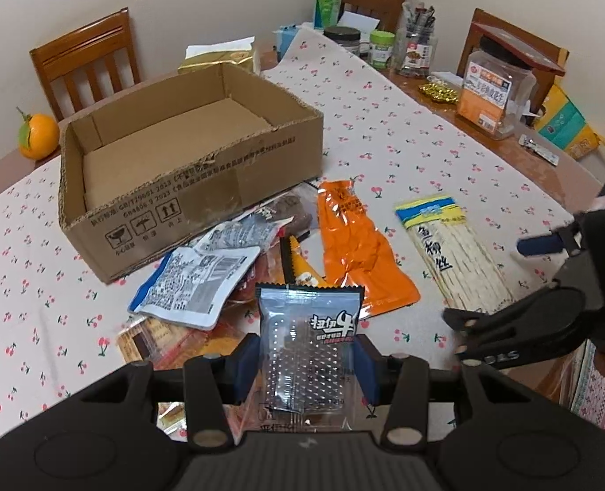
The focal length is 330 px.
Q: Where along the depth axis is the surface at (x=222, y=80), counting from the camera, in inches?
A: about 17.6 inches
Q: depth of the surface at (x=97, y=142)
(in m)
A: about 0.383 metres
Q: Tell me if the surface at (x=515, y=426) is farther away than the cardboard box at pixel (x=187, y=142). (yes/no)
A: no
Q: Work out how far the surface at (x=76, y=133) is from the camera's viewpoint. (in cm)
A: about 35.3 centimetres
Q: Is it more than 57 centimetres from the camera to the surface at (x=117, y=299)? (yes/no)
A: no
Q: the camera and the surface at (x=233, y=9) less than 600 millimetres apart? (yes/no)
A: no
